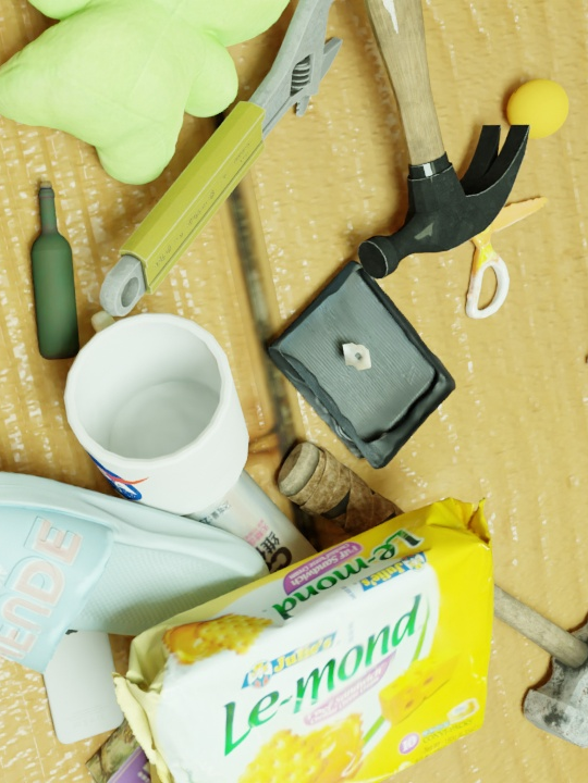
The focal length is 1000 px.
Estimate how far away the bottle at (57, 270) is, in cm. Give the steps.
Edges: (45, 182), (59, 359)
True size ≈ 10.7 cm
Apparent size = √((59 - 45)² + (359 - 182)²) = 178 px
Distance from the camera = focal length × true size / apparent size = 1000 × 10.7 / 178 = 60.1 cm
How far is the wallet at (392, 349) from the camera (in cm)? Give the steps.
Edges: (309, 304), (419, 427)
True size ≈ 11.1 cm
Apparent size = √((419 - 309)² + (427 - 304)²) = 165 px
Distance from the camera = focal length × true size / apparent size = 1000 × 11.1 / 165 = 67.3 cm
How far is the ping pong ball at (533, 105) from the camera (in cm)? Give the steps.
Edges: (505, 109), (569, 109)
True size ≈ 4.4 cm
Apparent size = 569 - 505 = 64 px
Distance from the camera = focal length × true size / apparent size = 1000 × 4.4 / 64 = 68.8 cm
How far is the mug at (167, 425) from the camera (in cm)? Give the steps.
Edges: (163, 313), (165, 511)
True size ≈ 11.5 cm
Apparent size = √((165 - 163)² + (511 - 313)²) = 198 px
Distance from the camera = focal length × true size / apparent size = 1000 × 11.5 / 198 = 58.1 cm
